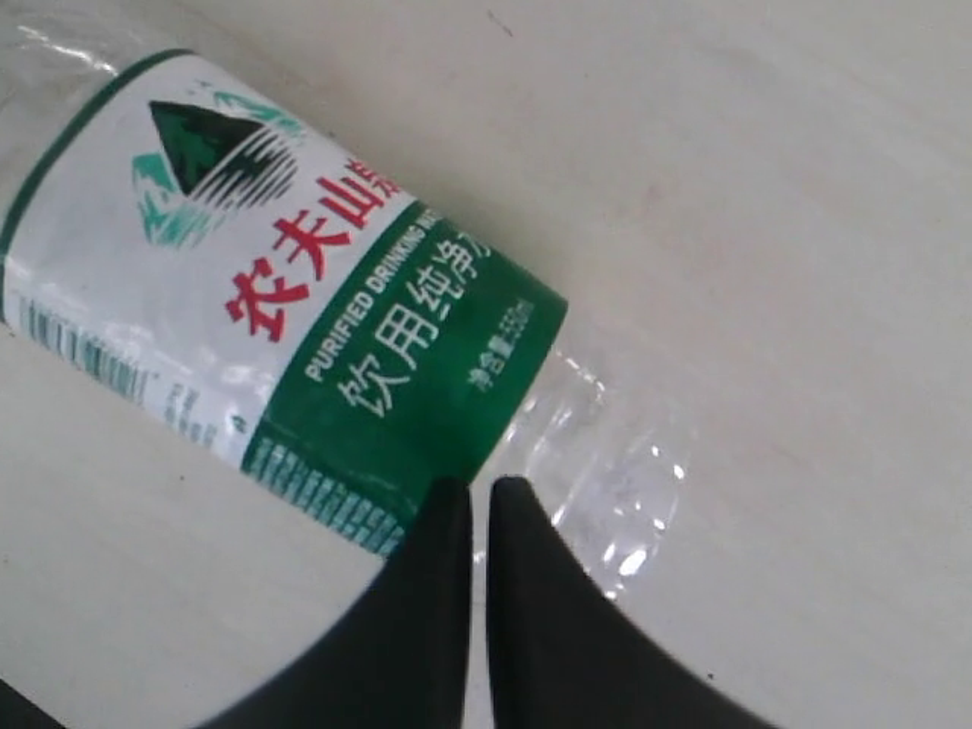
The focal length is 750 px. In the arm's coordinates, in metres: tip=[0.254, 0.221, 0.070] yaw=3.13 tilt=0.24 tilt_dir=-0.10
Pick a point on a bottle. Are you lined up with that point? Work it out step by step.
Bottle: at (579, 444)
Where the gripper would land: (546, 369)
Error right in the image ≈ 0.010 m
Error up in the image ≈ -0.020 m
Image right, in the arm's axes = (cos(yaw), sin(yaw)) = (cos(3.13), sin(3.13)) = (-1.000, 0.012)
Image up, in the arm's axes = (-sin(yaw), cos(yaw)) = (-0.012, -1.000)
Move = error right × image right + error up × image up = 0.010 × (-1.000, 0.012) + (-0.020) × (-0.012, -1.000) = (-0.010, 0.020) m
New position = tip + move = (0.254, 0.221) + (-0.010, 0.020) = (0.244, 0.241) m
Length of the move = √((-0.010)² + 0.020²) = 0.022 m
Lined up (within 0.02 m)? 0.022 ≥ 0.02, so no
